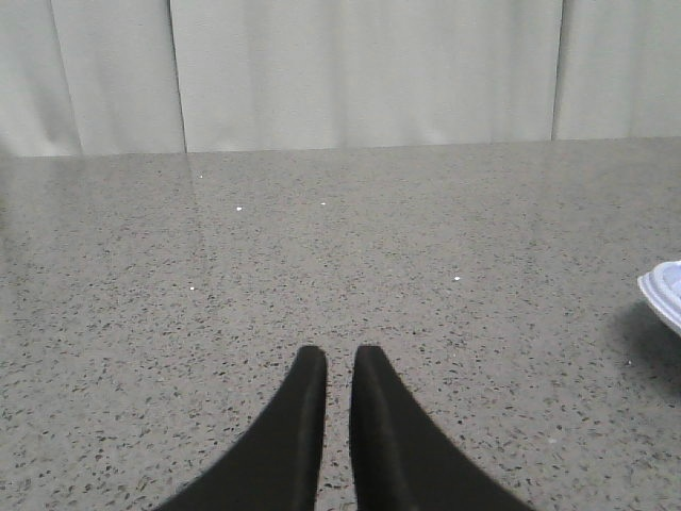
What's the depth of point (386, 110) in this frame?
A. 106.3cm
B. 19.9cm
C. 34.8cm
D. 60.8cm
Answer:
D. 60.8cm
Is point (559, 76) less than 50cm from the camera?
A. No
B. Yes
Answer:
A. No
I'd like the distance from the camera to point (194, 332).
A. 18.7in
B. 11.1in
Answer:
B. 11.1in
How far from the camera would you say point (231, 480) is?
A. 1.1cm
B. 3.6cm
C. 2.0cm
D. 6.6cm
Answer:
D. 6.6cm
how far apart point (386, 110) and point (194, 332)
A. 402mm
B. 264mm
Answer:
A. 402mm
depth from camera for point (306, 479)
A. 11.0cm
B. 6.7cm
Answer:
B. 6.7cm
